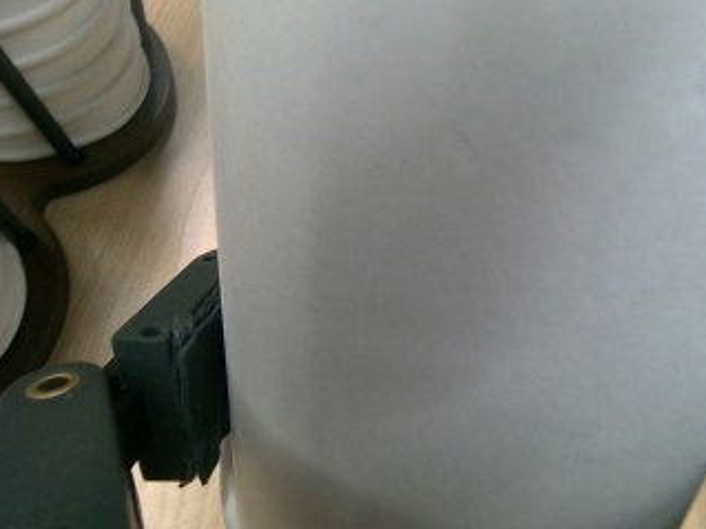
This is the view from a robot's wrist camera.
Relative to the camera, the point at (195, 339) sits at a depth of 76 millimeters.
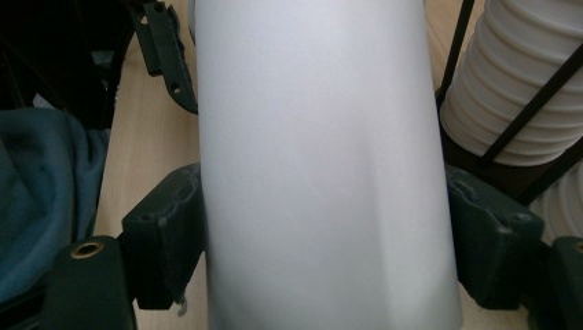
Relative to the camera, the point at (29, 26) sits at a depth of 327 millimeters.
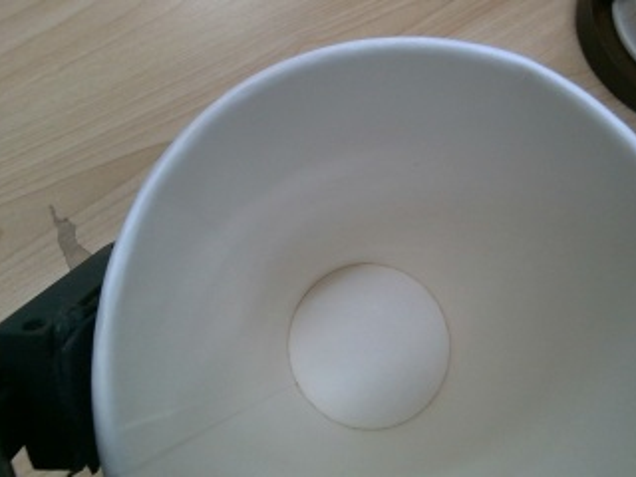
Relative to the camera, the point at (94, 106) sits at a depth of 183 millimeters.
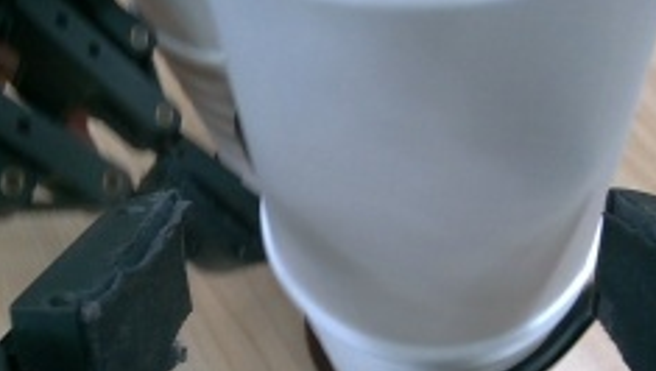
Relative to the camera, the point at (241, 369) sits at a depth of 286 millimeters.
